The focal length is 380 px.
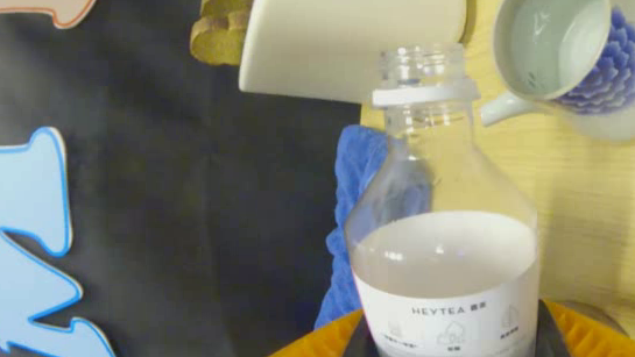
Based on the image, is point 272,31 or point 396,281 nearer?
point 396,281

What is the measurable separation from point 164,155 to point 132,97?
8.4 cm

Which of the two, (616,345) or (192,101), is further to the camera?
(192,101)

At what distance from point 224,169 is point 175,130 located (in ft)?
0.25

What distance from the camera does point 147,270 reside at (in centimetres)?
41.1

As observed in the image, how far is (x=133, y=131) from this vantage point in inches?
15.30

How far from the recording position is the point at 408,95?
0.10 m

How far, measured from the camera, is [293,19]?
8.95 inches

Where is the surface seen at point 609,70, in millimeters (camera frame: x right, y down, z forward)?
(95, -42, 90)

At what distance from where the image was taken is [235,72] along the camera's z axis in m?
0.41

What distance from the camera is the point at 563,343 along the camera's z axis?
0.294ft

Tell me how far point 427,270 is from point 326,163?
36.8 centimetres

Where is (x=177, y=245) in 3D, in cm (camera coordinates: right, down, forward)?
(-17.3, 9.0, 41.9)

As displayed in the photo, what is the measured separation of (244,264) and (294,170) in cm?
14.5

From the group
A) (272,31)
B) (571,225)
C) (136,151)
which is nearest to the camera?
(571,225)

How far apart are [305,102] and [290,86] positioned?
96 millimetres

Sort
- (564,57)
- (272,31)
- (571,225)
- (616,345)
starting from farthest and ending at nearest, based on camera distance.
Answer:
(272,31) > (571,225) > (564,57) > (616,345)

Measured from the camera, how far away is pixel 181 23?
371 millimetres

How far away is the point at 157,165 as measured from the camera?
402 mm

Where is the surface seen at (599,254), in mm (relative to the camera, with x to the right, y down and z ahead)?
(144, 50, 152)

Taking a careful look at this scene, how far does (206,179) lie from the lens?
419 millimetres

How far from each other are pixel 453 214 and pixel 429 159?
19 mm

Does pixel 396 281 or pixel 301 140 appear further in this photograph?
pixel 301 140
